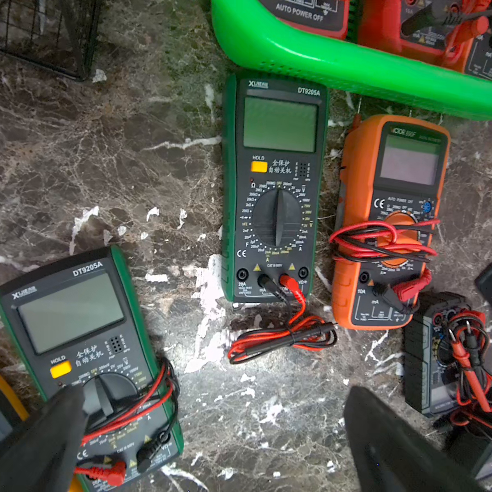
(1) Rotate the picture so its left edge becomes the top. Is the green multimeter near <68, 308> now below or above the orange multimeter near <396, 149>?
Solution: Above
(2) Turn the picture a quarter turn counterclockwise: would the green multimeter near <68, 308> be above or below the red multimeter near <320, 17>?
Solution: Below
(3) When handing tools across in bottom-to-top image order, which of the green multimeter near <68, 308> or the orange multimeter near <396, 149> passes over first?
Solution: The green multimeter
(4) If this photo were mirrored left to right, would the orange multimeter near <396, 149> end up on the left half?
Solution: Yes
